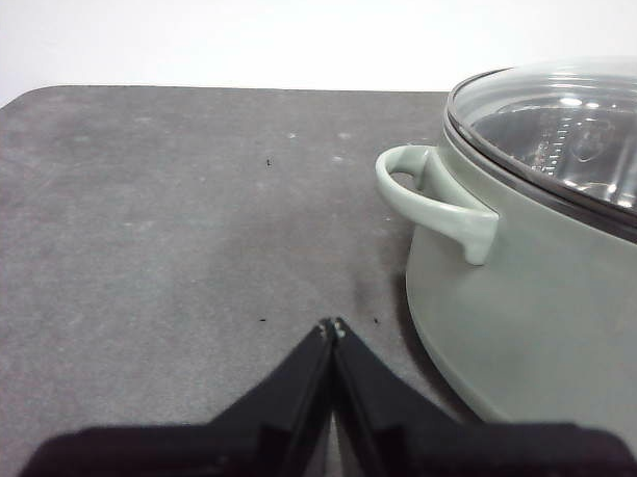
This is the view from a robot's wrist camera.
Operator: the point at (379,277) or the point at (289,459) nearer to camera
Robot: point at (289,459)
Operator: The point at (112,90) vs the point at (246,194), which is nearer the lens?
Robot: point at (246,194)
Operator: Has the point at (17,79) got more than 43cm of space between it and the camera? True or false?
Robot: True.
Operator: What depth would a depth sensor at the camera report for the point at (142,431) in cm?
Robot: 5.7
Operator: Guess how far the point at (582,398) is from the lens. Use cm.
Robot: 17.9
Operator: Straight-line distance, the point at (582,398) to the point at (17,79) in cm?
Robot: 83.1
